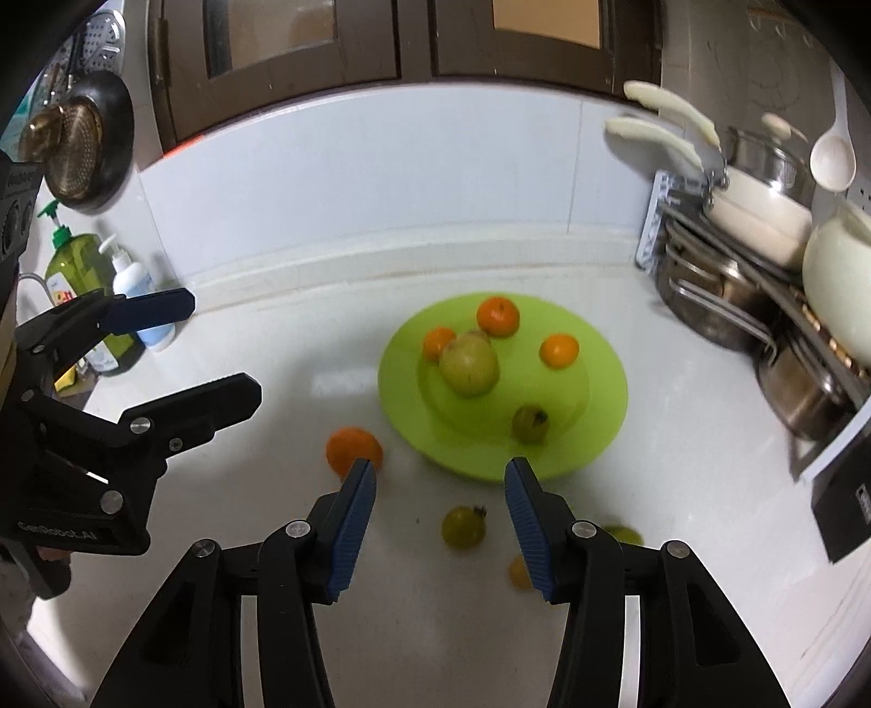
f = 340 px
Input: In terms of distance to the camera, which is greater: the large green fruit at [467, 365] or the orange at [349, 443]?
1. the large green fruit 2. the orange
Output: 1
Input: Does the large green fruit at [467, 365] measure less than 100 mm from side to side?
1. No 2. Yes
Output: 2
